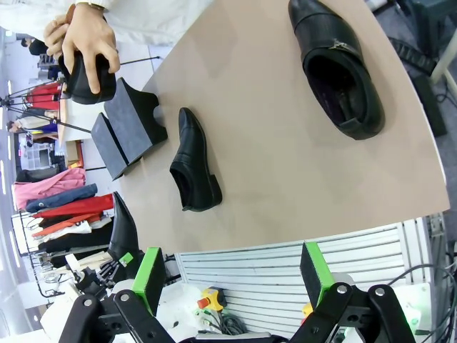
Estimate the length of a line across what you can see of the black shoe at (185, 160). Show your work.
Actual size ≈ 9.3 cm
Endpoints: (170, 165), (206, 155)
Size in the image = sqrt((206 - 170)^2 + (165 - 155)^2) = 37 px
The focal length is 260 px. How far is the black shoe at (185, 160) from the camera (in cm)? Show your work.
Depth = focal length * actual size / size in the image = 260 * 9.3 / 37 = 65.4 cm
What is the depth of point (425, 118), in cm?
29.1
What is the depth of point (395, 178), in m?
0.342
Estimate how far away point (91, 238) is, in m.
1.917
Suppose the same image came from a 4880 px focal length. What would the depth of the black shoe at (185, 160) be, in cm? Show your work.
Depth = focal length * actual size / size in the image = 4880 * 9.3 / 37 = 1226.6 cm
